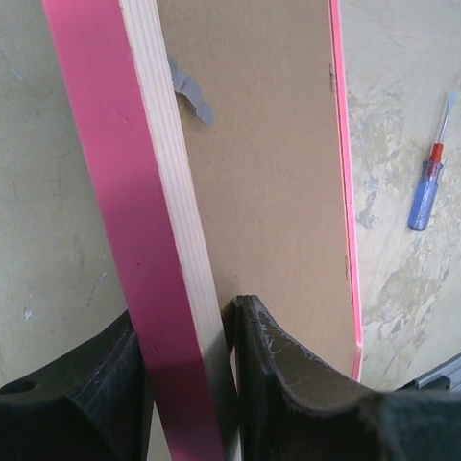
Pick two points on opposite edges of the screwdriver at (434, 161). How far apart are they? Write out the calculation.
Physical size ≈ 17.3 cm
Opposite edges: (416, 230), (453, 92)
Apparent size = √((453 - 416)² + (230 - 92)²) = 143 px
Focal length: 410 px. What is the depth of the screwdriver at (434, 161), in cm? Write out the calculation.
Distance from the camera = focal length × physical size / apparent size = 410 × 17.3 / 143 = 49.6 cm
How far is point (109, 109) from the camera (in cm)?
8.9
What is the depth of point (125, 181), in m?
0.093
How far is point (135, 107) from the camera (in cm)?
8.8
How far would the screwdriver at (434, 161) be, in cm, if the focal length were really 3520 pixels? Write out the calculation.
Distance from the camera = focal length × physical size / apparent size = 3520 × 17.3 / 143 = 425.8 cm
